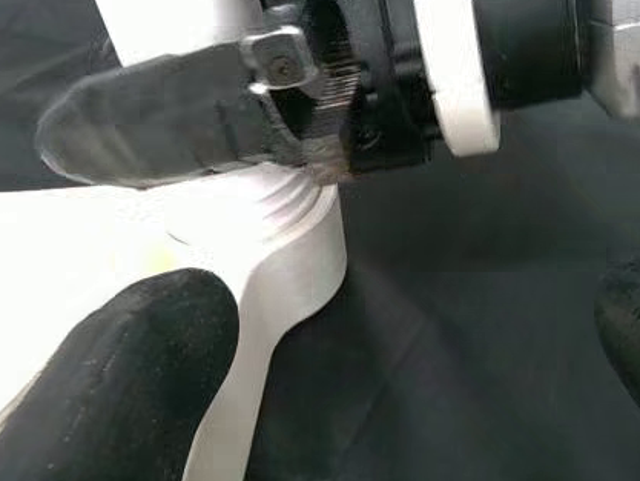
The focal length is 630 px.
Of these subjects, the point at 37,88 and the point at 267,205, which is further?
the point at 37,88

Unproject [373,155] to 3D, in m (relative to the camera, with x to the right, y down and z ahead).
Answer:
(0.011, -0.017, 0.131)

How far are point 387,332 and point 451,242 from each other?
4.8 centimetres

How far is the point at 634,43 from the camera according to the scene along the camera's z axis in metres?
0.101

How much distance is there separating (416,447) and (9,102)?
0.306 m

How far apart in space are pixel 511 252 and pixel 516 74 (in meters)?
0.129

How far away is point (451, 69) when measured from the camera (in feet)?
0.364

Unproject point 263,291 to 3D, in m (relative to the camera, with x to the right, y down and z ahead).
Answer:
(-0.017, 0.015, 0.192)

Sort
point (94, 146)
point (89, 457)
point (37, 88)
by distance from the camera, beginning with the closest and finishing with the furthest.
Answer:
point (89, 457) → point (94, 146) → point (37, 88)

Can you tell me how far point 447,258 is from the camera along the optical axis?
0.236 m

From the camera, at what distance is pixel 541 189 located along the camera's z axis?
25.2 cm

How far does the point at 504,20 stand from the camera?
0.350ft

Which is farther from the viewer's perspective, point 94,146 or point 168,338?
point 94,146

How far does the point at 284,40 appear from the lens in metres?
0.114

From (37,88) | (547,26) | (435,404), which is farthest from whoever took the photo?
(37,88)

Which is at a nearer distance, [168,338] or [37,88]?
[168,338]

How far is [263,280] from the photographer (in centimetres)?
19.0

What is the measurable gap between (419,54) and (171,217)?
0.106m

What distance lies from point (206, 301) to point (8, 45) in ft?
1.332

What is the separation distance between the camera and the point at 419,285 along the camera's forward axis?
0.755 ft

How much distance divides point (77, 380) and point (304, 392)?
0.472 ft

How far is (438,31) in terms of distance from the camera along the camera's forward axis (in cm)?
10.9

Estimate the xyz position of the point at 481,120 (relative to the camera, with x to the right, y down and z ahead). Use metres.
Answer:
(0.030, -0.022, 0.115)
